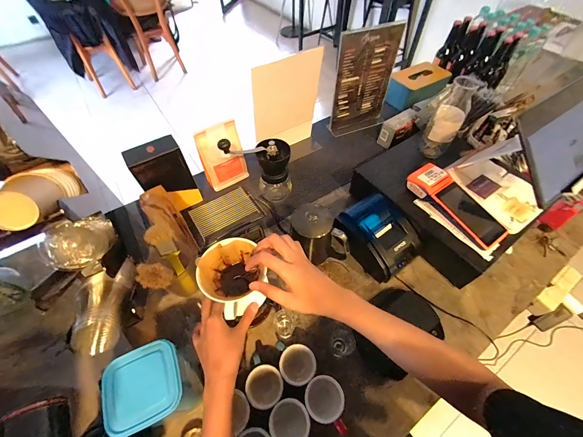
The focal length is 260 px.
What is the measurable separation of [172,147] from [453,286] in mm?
713

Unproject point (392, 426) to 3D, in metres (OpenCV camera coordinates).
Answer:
(0.174, 0.360, 0.449)

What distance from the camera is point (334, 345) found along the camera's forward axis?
1.668 ft

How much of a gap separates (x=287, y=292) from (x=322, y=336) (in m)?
0.21

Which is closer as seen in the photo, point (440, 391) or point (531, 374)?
point (440, 391)

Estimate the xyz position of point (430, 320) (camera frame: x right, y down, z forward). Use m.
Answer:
(0.282, 0.207, 0.527)

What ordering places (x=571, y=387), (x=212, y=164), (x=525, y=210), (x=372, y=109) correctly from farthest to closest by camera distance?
(x=571, y=387) > (x=372, y=109) > (x=212, y=164) > (x=525, y=210)

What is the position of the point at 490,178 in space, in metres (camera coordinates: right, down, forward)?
(0.480, -0.096, 0.626)

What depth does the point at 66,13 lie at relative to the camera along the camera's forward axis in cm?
184.1

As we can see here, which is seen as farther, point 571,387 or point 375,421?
point 571,387

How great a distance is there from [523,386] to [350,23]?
2830 millimetres

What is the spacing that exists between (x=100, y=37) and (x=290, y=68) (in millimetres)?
2270

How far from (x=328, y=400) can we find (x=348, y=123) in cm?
80.4

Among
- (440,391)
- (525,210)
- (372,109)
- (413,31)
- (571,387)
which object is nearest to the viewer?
(440,391)

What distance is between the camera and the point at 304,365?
0.45 meters

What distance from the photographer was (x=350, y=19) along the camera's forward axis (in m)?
2.32

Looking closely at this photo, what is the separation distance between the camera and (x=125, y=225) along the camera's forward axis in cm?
72.4

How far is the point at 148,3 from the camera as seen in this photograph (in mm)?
2054

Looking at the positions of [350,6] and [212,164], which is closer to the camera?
[212,164]

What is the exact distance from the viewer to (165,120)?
2.30 metres

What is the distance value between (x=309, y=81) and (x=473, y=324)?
0.73 m

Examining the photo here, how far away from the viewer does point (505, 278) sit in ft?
1.93

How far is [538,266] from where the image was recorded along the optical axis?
0.60 metres
